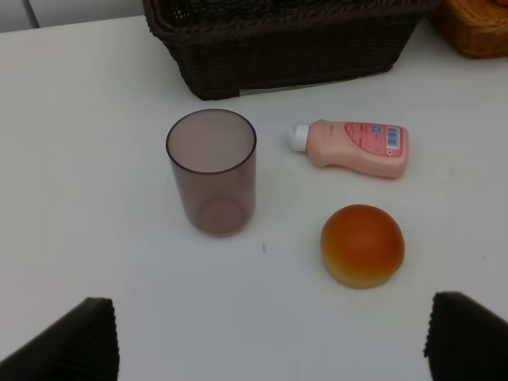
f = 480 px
Only counting the approach direction, the pink bottle is forward of the fingertip plane by 326 mm.
In the pointing direction, the distance still to close between the jaws and the mauve cup is 273 mm.
With respect to the gripper tips, the lateral displacement of the pink bottle is 103 mm to the right.
